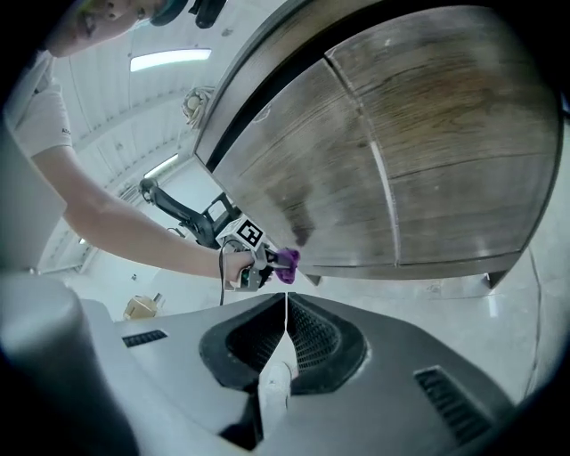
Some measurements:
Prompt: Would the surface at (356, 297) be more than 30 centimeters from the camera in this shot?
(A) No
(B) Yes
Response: (B) Yes

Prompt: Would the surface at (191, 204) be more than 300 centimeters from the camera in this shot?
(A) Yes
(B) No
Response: (A) Yes

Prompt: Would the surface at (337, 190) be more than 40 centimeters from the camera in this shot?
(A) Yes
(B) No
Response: (B) No

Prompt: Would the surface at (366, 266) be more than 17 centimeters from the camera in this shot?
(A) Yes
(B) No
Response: (A) Yes

